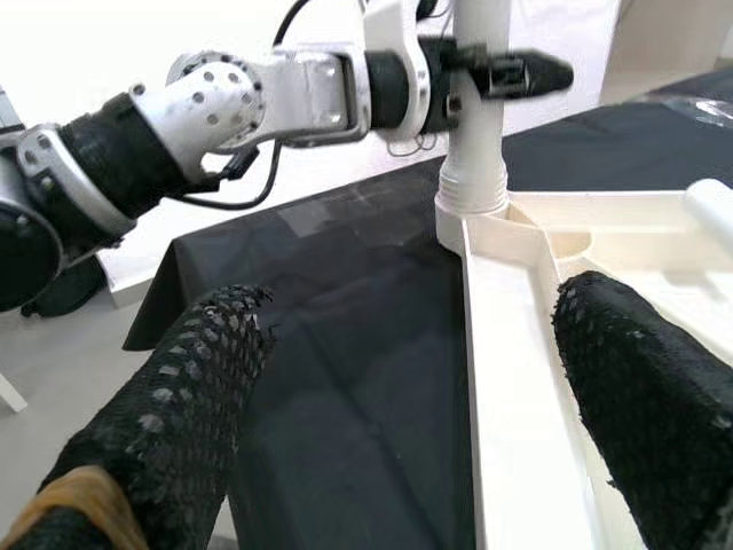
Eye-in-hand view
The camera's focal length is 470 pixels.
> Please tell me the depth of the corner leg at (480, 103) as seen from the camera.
0.318 metres
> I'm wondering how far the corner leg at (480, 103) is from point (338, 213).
0.197 metres
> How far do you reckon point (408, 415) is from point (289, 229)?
0.245 metres
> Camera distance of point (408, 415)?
0.272 metres
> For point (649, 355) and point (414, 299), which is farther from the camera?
point (414, 299)
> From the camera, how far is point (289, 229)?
0.456 metres
